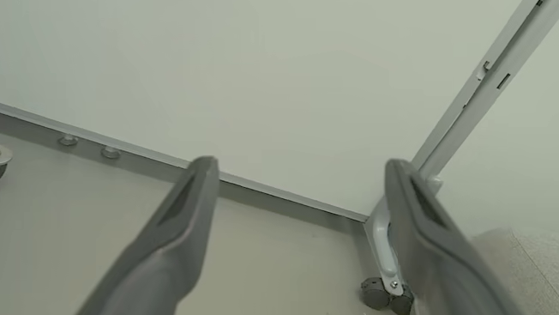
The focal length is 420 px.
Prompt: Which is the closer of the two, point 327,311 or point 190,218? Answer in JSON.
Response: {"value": "point 190,218"}

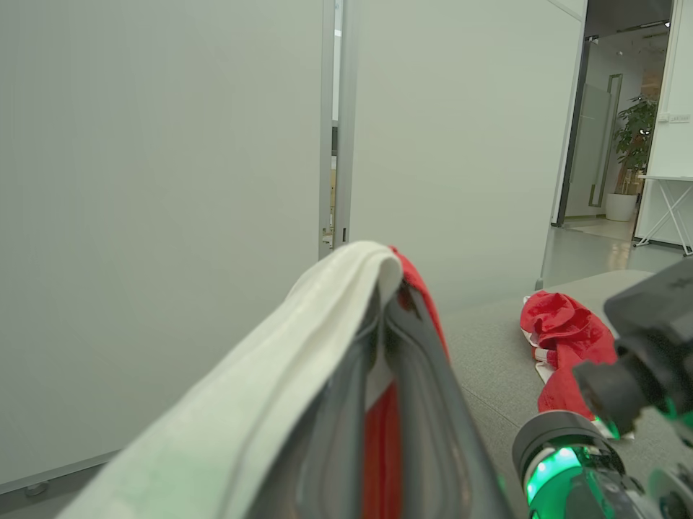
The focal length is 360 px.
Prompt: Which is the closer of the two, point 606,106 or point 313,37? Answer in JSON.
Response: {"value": "point 313,37"}

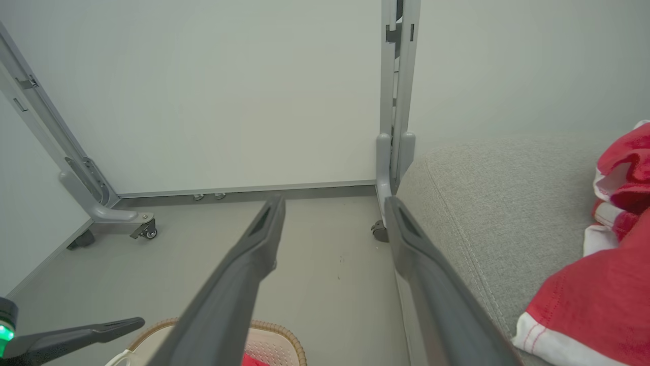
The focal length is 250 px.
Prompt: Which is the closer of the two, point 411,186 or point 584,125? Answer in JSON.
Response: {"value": "point 411,186"}

